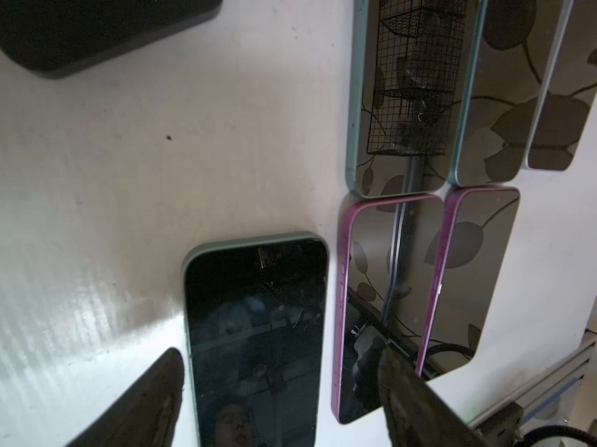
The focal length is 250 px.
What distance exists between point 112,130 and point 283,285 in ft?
0.306

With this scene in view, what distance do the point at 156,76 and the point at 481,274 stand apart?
242 millimetres

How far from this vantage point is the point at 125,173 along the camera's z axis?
90mm

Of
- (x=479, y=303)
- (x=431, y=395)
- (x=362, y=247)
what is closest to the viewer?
(x=431, y=395)

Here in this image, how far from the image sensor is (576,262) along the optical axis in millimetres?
303

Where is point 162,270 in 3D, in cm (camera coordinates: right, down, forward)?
(-5.9, 1.9, 10.4)

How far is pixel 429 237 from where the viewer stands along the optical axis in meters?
0.166

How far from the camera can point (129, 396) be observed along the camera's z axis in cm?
6.8

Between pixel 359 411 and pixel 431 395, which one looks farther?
pixel 359 411

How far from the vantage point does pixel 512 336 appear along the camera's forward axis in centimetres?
27.8

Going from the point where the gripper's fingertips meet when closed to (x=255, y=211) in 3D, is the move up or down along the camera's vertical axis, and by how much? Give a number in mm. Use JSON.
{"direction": "up", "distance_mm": 56}

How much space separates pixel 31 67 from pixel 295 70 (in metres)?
0.090

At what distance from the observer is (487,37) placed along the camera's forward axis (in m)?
0.145

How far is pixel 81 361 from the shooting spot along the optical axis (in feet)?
0.320

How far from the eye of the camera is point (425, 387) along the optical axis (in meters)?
0.077

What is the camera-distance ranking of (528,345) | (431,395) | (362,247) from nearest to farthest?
(431,395), (362,247), (528,345)

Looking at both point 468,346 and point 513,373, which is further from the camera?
point 513,373

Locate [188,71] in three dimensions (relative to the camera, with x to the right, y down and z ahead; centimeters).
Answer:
(-4.2, -5.4, 9.1)

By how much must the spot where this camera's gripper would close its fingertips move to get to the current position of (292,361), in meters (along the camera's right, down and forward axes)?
(0.003, 0.022, 0.047)

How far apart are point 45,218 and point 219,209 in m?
0.060

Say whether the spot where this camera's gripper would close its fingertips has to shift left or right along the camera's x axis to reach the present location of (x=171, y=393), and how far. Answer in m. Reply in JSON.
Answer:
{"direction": "left", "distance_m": 0.036}

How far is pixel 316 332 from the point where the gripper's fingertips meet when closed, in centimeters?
5.2

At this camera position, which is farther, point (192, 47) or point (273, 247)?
point (273, 247)

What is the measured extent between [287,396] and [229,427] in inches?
1.36

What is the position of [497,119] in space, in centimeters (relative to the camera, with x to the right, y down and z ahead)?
(12.6, -6.2, 16.8)

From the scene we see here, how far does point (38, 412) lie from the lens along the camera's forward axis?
0.094m

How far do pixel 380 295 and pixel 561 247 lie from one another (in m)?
0.249
